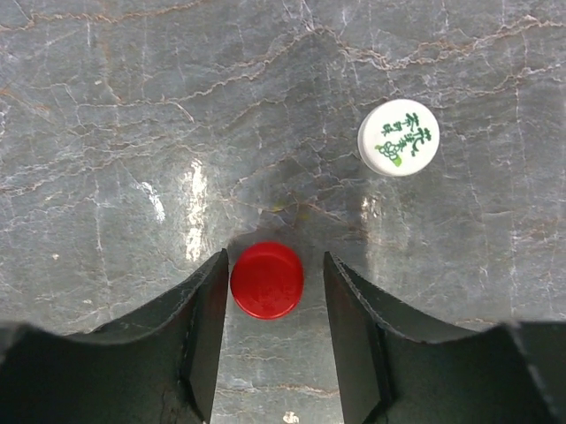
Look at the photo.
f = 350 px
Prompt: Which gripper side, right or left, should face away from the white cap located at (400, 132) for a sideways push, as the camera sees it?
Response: left

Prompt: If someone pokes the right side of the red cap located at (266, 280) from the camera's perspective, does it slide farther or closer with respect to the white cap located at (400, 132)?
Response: farther

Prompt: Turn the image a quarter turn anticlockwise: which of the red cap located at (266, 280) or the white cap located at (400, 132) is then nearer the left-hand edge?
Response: the white cap

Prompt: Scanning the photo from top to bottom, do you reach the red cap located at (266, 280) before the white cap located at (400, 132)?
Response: no

